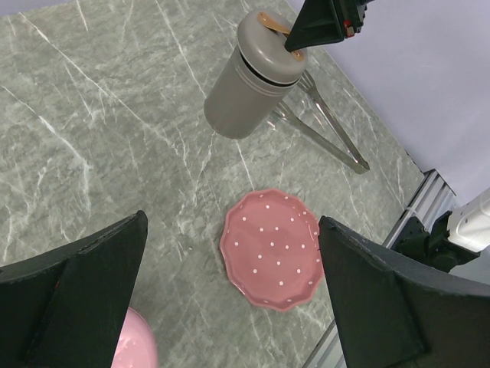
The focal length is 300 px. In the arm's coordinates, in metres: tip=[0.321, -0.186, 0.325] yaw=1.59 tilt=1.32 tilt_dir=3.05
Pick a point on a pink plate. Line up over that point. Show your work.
Pink plate: at (269, 239)
Spot straight below the gripper: (147, 280)
Gap right in the image ~ 0.188 m
Gap up in the image ~ 0.076 m
Image right, in the arm's axes = (cos(yaw), sin(yaw)) = (cos(1.59), sin(1.59)) = (-0.019, 1.000)
Image up, in the arm's axes = (-sin(yaw), cos(yaw)) = (-1.000, -0.019)
Move = gap right * image right + gap up * image up = 0.188 * (-0.019, 1.000) + 0.076 * (-1.000, -0.019) = (-0.080, 0.187) m
Goal = tip + move = (0.321, -0.186) + (-0.080, 0.187) = (0.241, 0.001) m
Distance to move = sqrt((-0.080)**2 + 0.187**2) = 0.203 m
Lined up to begin with (within 0.02 m)? 0.203 >= 0.02, so no
